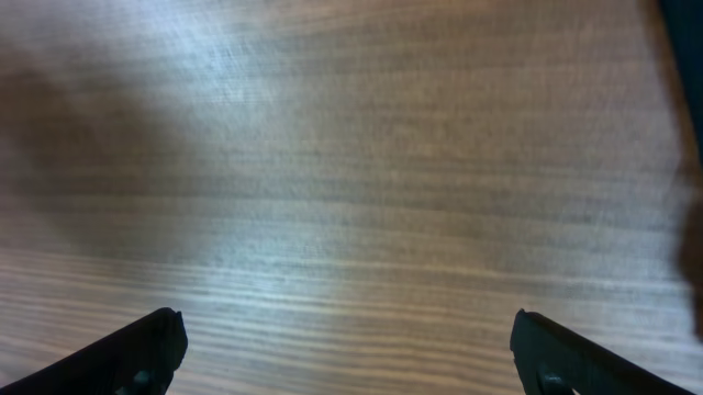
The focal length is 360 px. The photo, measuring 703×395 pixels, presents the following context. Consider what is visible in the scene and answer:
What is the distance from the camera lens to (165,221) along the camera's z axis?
0.725 feet

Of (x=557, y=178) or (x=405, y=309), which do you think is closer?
(x=557, y=178)

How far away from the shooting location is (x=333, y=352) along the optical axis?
0.22 metres

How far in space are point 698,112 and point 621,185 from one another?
0.04 m

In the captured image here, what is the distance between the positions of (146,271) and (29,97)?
129 millimetres

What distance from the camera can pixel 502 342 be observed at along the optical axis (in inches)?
7.41

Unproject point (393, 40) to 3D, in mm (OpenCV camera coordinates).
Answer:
(20, -68, 156)

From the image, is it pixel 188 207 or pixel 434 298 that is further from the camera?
pixel 188 207

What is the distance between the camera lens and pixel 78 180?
0.751 feet

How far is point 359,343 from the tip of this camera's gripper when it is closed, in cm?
12.9

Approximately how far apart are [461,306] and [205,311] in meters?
0.16

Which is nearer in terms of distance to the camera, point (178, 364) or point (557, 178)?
point (178, 364)

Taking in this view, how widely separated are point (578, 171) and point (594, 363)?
11.1cm

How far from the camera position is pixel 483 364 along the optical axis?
0.640 ft

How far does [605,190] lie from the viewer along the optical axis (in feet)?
0.50

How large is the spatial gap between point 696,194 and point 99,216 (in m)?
0.32

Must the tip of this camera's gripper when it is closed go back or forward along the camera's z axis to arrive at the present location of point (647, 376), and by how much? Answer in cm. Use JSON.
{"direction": "back", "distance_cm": 3.5}

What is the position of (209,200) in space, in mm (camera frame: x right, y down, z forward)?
(-81, 2, 207)

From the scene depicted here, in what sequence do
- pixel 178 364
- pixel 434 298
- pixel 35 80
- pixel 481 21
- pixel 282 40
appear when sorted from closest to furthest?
1. pixel 178 364
2. pixel 481 21
3. pixel 282 40
4. pixel 434 298
5. pixel 35 80

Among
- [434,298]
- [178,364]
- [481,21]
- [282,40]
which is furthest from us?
[434,298]

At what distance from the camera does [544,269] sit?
170 mm

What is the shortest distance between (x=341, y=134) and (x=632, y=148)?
12.5 cm

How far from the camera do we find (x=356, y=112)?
17.0cm

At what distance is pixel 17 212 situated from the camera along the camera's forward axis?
0.834 feet

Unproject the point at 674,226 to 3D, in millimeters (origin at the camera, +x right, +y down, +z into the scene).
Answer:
(139, 13, 150)

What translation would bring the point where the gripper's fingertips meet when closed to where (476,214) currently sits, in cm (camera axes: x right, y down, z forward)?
(6.1, -2.6, 7.6)

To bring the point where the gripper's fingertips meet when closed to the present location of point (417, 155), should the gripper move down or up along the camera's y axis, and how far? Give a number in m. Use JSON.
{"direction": "up", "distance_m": 0.054}
